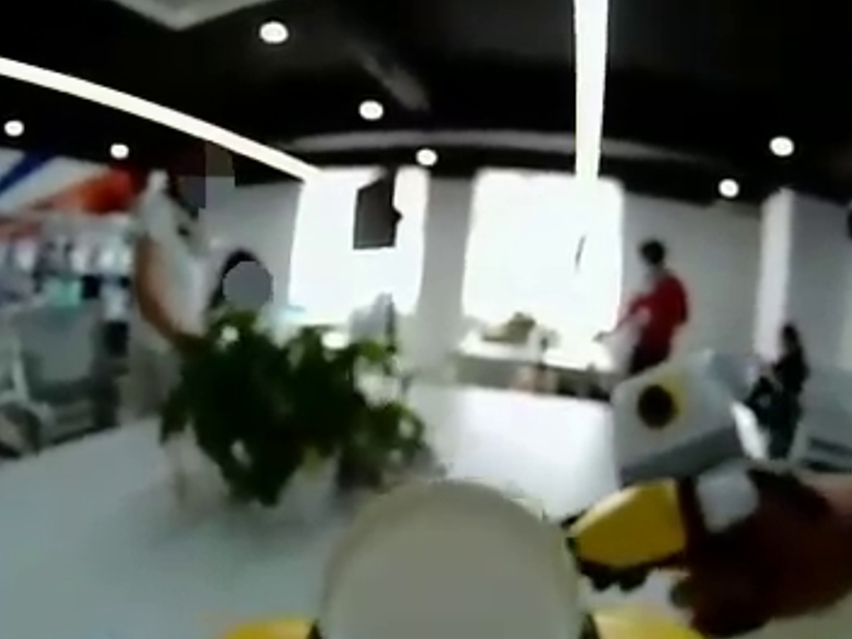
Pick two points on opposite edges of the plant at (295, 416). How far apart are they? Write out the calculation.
True size ≈ 25.1 cm
Endpoints: (277, 501), (314, 331)
Apparent size = √((314 - 277)² + (501 - 331)²) = 174 px
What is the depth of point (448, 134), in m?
4.487
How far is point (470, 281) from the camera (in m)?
5.229
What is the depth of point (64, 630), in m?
0.388
